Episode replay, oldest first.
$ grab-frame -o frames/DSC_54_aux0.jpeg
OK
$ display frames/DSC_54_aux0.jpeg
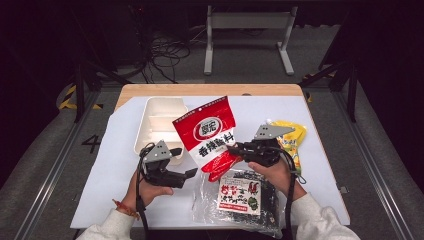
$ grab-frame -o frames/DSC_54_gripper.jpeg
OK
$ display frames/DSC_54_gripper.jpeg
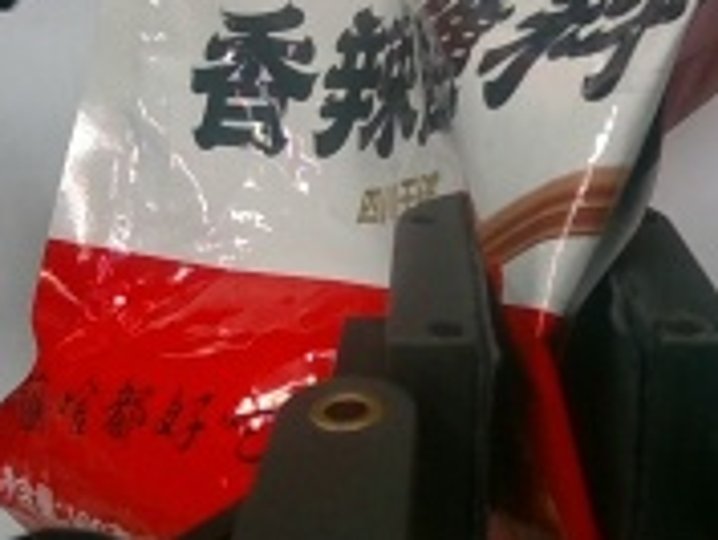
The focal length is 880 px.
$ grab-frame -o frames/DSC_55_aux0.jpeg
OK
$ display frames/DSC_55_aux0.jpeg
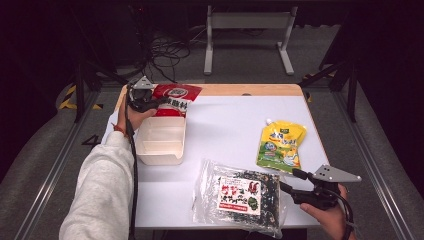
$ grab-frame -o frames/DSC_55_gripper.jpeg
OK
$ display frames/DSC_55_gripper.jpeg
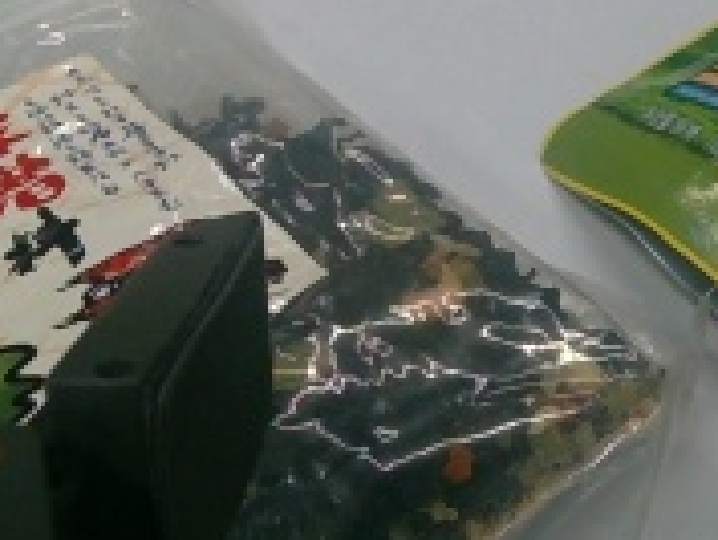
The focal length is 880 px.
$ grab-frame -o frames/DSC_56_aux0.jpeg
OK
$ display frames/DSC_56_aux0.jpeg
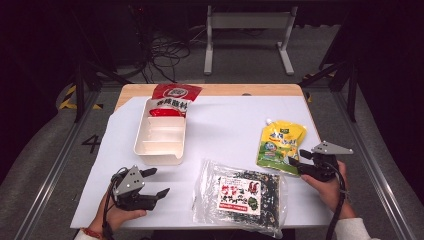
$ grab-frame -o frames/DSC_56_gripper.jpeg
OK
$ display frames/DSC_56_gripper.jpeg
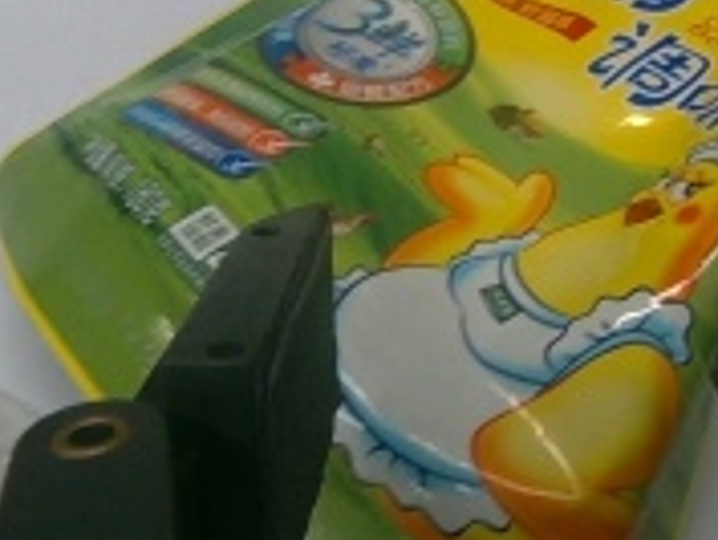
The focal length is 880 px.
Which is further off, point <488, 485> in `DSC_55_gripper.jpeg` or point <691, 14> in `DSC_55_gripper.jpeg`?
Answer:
point <691, 14> in `DSC_55_gripper.jpeg`
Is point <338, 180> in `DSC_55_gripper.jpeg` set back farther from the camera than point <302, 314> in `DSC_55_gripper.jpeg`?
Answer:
yes
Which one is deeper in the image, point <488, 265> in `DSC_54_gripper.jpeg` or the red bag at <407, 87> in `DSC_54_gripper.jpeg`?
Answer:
red bag at <407, 87> in `DSC_54_gripper.jpeg`
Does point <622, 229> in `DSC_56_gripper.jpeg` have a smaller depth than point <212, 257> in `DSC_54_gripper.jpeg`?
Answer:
yes
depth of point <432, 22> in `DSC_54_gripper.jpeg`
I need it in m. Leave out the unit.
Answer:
0.124
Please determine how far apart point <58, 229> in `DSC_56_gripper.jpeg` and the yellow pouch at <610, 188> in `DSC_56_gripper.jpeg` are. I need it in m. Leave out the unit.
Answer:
0.092
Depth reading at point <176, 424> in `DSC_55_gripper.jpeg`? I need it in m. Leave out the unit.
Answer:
0.073
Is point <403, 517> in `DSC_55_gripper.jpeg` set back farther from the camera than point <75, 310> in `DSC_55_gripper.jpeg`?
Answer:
no
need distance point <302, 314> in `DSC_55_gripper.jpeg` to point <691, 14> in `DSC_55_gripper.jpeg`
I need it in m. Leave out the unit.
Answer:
0.153
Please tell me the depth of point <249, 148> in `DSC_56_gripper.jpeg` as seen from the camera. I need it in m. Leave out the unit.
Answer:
0.152
